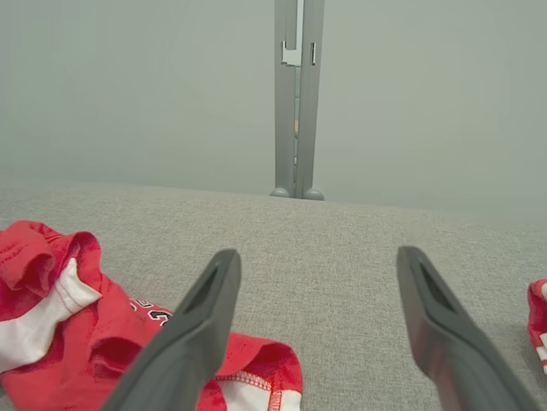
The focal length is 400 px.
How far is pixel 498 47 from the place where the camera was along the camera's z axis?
63.0 centimetres

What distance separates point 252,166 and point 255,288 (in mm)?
496

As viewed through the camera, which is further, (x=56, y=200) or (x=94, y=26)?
(x=94, y=26)

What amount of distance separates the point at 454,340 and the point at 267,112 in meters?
0.68

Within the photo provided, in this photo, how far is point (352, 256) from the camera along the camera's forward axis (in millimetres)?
340

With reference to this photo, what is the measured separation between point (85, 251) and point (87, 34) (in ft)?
1.93

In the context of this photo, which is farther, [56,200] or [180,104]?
[180,104]

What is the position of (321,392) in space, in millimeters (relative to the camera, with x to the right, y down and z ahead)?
(27, 106, 217)

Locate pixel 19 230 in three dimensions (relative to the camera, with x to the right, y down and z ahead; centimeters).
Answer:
(-14.6, 1.5, 23.6)

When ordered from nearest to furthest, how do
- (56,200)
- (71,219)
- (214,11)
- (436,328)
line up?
(436,328)
(71,219)
(56,200)
(214,11)

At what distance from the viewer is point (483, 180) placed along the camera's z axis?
0.72m

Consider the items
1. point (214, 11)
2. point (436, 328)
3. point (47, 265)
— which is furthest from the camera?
point (214, 11)

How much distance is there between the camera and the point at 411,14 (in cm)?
62.9

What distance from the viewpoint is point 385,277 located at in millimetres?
311

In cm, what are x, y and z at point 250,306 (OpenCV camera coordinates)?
(-1.6, 7.1, 27.8)

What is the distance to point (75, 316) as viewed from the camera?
0.22 meters

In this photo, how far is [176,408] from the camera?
68mm

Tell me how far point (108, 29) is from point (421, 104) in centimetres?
54.5

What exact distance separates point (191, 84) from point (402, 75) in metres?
0.36

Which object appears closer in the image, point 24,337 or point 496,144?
point 24,337

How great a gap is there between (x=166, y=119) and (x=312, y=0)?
1.067 ft

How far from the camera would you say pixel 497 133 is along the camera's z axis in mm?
684

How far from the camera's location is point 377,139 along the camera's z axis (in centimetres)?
72.1
